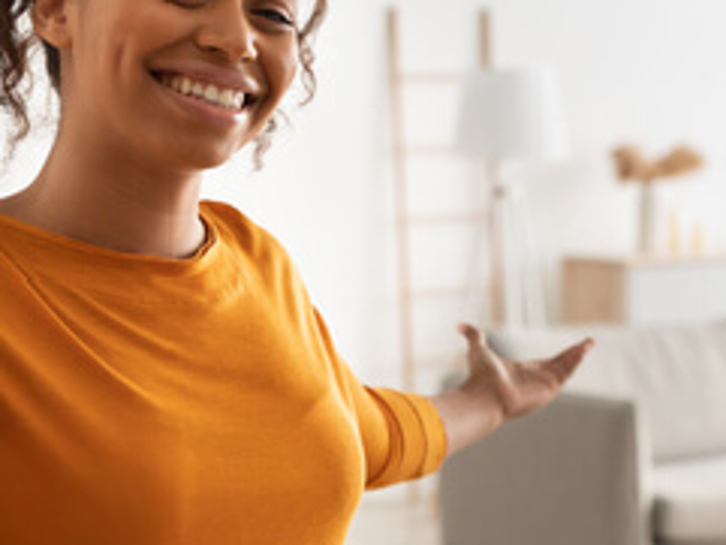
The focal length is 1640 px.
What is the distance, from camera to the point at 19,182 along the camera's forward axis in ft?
6.70

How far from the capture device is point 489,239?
618cm

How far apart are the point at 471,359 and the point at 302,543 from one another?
0.44 meters

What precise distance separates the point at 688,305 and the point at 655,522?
209 centimetres

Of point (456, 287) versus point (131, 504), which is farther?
point (456, 287)

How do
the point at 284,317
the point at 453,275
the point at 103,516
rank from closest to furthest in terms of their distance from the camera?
1. the point at 103,516
2. the point at 284,317
3. the point at 453,275

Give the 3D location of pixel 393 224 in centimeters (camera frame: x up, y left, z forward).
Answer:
(18, -11, 601)

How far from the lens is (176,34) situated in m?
1.16

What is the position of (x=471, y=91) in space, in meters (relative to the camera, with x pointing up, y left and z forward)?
(0.62, -0.37, 5.63)

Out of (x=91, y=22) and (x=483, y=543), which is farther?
(x=483, y=543)

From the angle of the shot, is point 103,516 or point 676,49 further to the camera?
point 676,49

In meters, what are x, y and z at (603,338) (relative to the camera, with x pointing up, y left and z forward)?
(-0.19, -0.69, 4.72)

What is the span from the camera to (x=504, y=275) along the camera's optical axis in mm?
6147

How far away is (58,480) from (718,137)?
606 centimetres

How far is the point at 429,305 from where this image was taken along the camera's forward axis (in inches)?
240

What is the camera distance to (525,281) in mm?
6262

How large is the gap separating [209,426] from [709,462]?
369 cm

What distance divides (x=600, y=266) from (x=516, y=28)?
0.97 meters

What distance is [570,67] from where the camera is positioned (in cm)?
641

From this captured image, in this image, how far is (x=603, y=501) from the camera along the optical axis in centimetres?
406

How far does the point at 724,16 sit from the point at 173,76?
5974 millimetres

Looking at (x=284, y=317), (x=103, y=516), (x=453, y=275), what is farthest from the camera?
(x=453, y=275)

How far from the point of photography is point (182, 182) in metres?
1.22
